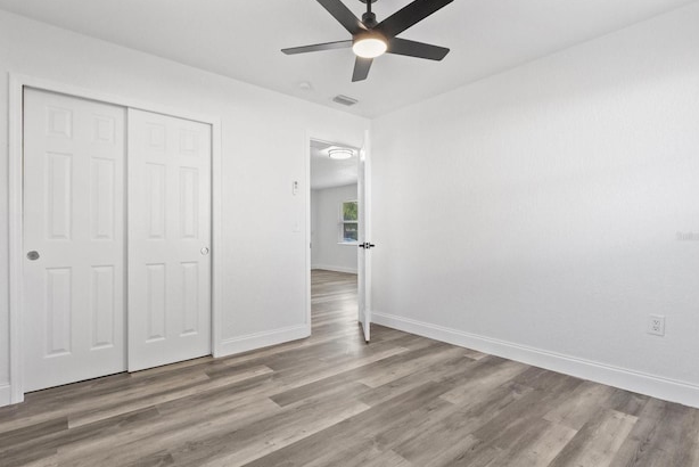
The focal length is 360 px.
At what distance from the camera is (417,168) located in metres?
3.85

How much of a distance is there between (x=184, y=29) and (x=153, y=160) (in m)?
1.02

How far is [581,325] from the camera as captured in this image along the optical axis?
265 cm

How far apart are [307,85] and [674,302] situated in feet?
10.8

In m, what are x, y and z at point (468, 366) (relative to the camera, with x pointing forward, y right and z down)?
(2.88, 0.97, 1.09)

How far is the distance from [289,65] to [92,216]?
6.30ft

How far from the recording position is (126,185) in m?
2.78

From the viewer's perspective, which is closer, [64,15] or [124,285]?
[64,15]

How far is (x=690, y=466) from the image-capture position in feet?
5.32

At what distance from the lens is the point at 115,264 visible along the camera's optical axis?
9.01 feet

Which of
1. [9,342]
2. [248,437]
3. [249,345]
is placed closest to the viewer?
[248,437]

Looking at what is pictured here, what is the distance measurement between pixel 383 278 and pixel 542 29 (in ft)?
9.26

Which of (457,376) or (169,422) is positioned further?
(457,376)

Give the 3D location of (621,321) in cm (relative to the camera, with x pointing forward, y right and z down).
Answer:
(246, 191, 62)

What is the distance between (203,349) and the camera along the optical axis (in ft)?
10.3

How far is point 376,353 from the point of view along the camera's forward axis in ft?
10.5

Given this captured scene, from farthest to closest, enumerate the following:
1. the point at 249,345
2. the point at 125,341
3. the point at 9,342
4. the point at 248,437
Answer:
the point at 249,345 → the point at 125,341 → the point at 9,342 → the point at 248,437

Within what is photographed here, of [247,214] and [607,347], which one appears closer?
[607,347]

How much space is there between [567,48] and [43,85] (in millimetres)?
3755

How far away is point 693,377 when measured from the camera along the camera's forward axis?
7.14 feet

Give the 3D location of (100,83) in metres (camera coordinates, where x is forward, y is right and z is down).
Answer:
(2.65, -1.82, -1.09)

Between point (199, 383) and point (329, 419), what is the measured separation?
1102 millimetres

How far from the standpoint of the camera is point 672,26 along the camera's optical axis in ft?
7.43
